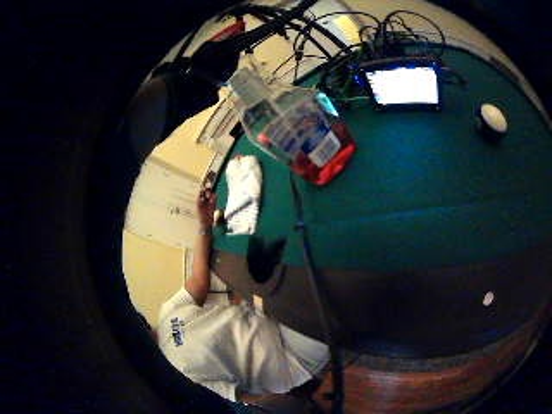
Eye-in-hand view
Point [366, 131] is how far from the camera (m)?
Answer: 0.217
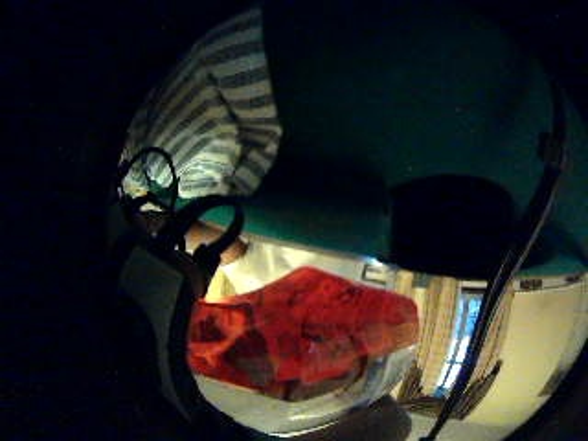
Point [261, 164] is how far from the camera (m)?
Answer: 0.067
